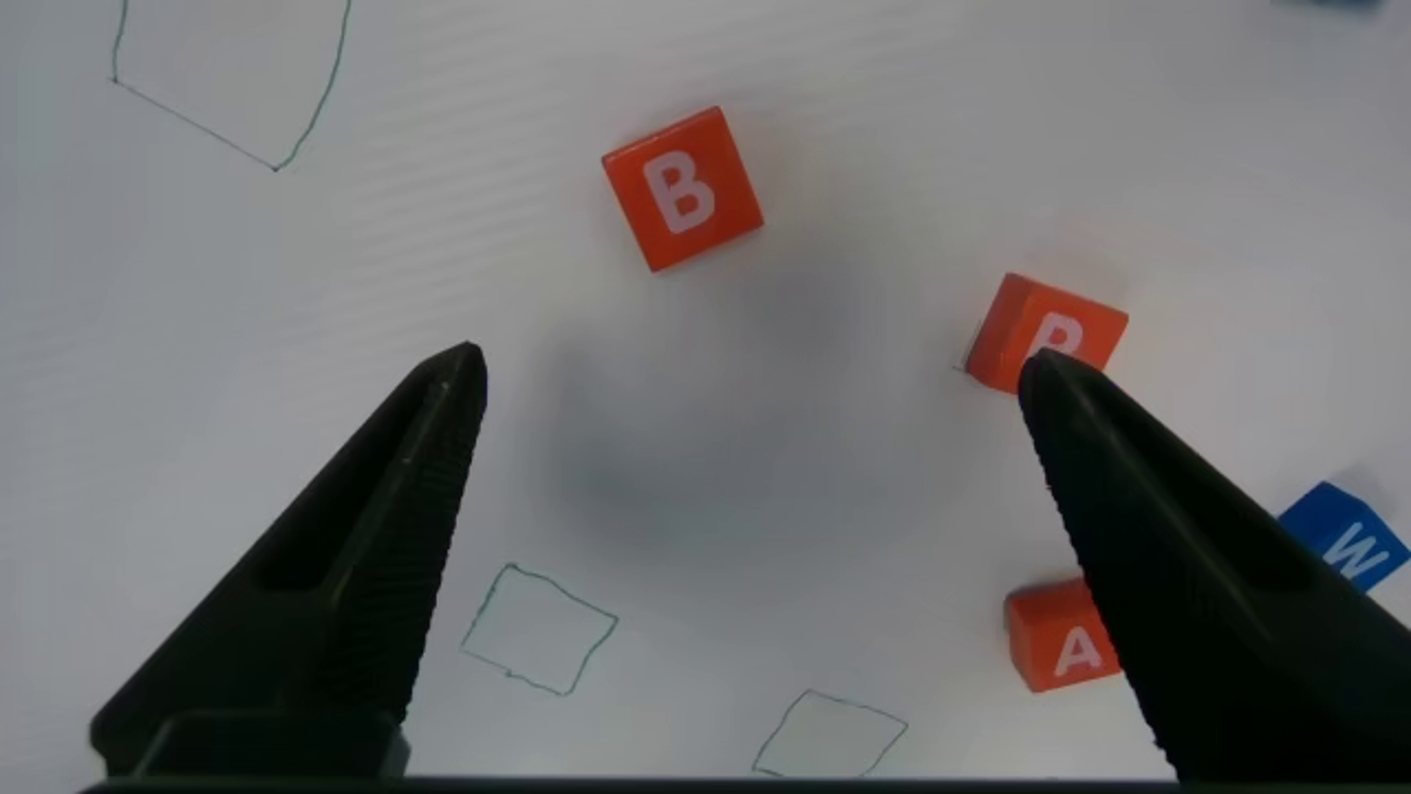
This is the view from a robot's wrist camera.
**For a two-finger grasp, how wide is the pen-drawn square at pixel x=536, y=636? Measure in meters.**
Close to 0.038 m.

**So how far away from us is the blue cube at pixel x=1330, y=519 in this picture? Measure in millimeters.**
Around 216 mm.

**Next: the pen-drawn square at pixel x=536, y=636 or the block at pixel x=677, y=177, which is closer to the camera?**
The block is closer to the camera.

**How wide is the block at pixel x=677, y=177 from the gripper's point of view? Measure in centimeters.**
Just about 2.9 cm.

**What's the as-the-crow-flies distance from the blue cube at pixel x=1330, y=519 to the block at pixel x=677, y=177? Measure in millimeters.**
approx 224 mm

